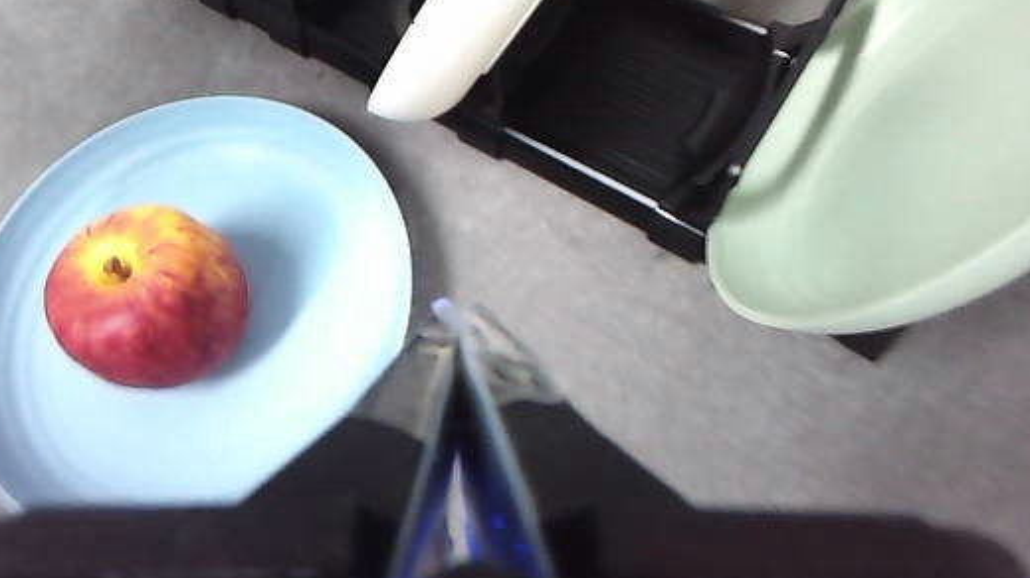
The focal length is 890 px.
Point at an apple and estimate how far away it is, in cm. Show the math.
Location: (147, 297)
Edge pixels: (81, 231), (217, 367)
Apparent size = √((217 − 81)² + (367 − 231)²) = 192 px
True size ≈ 7.6 cm
Depth = focal length × true size ÷ apparent size = 890 × 7.6 ÷ 192 = 35.2 cm
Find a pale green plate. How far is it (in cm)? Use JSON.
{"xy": [908, 183], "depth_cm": 31.6}
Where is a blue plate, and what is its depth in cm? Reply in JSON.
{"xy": [266, 173], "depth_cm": 42.5}
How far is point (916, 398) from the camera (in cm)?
34.4
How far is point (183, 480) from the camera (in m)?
0.365
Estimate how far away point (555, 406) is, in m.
0.100
